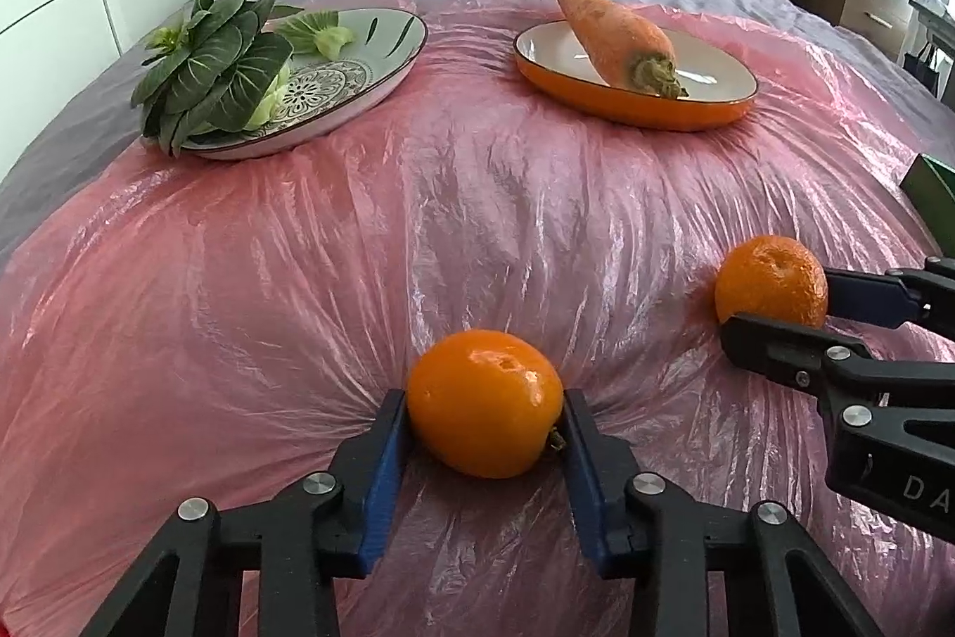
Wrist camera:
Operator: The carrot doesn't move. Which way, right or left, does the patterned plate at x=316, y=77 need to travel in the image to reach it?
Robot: right
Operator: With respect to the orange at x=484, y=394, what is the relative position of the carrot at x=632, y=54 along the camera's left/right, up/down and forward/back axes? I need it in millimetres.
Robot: right by 83 millimetres; up by 154 millimetres; forward by 106 millimetres
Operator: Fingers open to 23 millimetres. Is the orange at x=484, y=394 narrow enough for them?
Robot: no
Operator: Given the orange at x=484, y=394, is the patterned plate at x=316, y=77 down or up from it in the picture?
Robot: up
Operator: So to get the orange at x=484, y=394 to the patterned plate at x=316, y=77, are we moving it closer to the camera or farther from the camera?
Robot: farther
